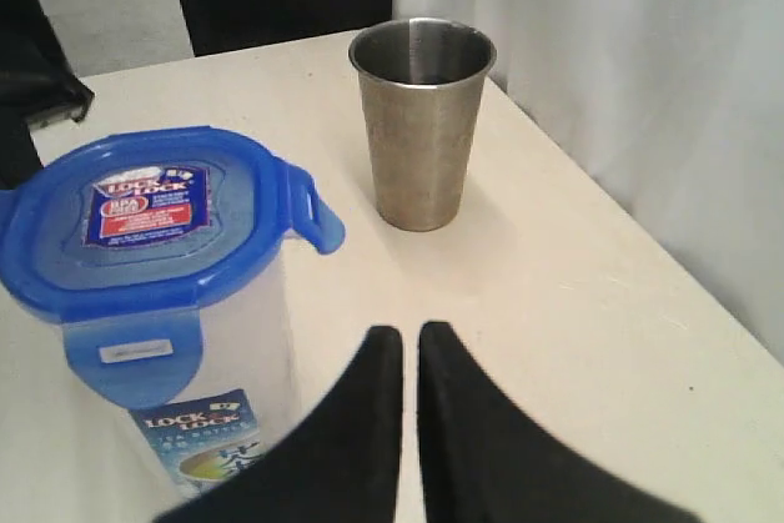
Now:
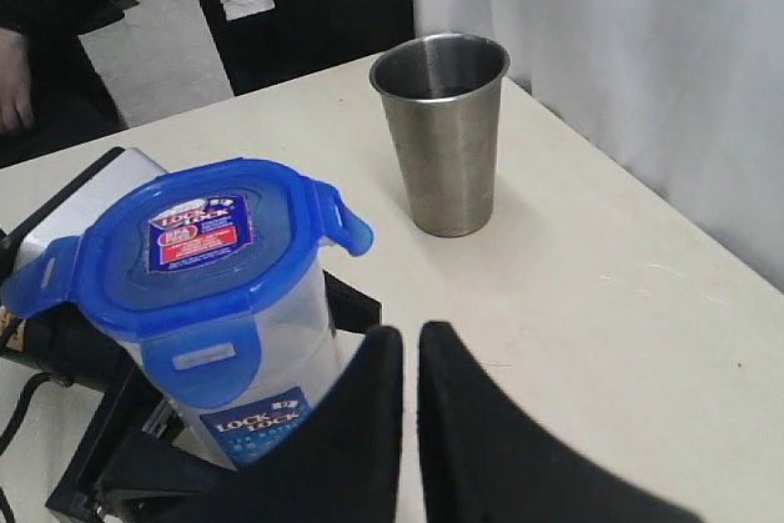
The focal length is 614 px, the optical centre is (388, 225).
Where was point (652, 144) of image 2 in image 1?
[625, 157]
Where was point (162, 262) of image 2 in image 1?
[103, 236]
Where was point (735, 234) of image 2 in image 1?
[698, 256]
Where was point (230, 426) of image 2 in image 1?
[160, 423]
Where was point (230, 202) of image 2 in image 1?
[189, 176]
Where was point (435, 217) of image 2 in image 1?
[401, 209]
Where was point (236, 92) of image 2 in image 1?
[196, 53]
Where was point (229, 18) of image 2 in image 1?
out of view
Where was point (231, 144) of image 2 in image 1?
[187, 108]
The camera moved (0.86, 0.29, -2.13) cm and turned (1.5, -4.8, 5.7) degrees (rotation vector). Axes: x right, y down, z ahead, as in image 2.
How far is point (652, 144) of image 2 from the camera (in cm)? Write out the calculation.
In image 1: (625, 157)
Lens distortion: small
Corrected for the turn = (625, 157) rotated by (-1.5, 4.8, -5.7) degrees = (678, 144)
Shift in x = 678 - 652 = 26 px
Pixels from centre = 678 - 388 = 290 px
Depth = (focal length · move right - pixels from centre · move ahead) / shift = (614 · 0.86 - 290 · (-2.13)) / 26 = (528.04 - (-617.7)) / 26 = 1145.74 / 26 = 44.1 cm
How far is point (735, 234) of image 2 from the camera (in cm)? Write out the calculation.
In image 1: (698, 256)
Lens distortion: small
Corrected for the turn = (698, 256) rotated by (-1.5, 4.8, -5.7) degrees = (768, 239)
Shift in x = 768 - 735 = 33 px
Pixels from centre = 768 - 388 = 380 px
Depth = (focal length · move right - pixels from centre · move ahead) / shift = (614 · 0.86 - 380 · (-2.13)) / 33 = (528.04 - (-809.4)) / 33 = 1337.44 / 33 = 40.5 cm
